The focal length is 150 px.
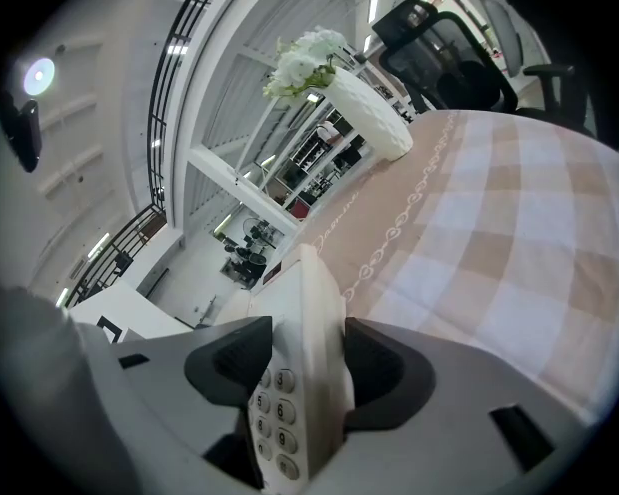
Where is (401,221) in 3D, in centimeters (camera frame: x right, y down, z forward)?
(9.8, -2.7, 14.4)

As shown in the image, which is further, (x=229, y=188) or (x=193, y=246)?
(x=193, y=246)

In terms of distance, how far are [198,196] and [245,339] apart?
168.69 inches

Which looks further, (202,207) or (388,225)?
(202,207)

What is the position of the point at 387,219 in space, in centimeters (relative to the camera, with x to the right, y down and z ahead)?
(9.3, -3.3, 16.6)

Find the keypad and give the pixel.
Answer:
(273,421)

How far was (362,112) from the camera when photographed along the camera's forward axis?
18.0 cm

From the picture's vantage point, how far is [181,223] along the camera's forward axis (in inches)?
111.57

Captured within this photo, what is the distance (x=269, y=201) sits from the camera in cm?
206.0

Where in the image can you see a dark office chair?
[446,51]

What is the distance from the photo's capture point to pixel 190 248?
384.1cm

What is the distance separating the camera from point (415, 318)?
8.2 centimetres

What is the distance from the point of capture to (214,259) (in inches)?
166.06

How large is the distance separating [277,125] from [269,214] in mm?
1319

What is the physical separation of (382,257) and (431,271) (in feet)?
0.172

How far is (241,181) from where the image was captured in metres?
1.885

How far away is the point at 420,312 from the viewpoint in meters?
0.082

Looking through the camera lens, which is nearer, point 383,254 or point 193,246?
point 383,254

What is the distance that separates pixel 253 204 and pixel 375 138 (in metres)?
2.075
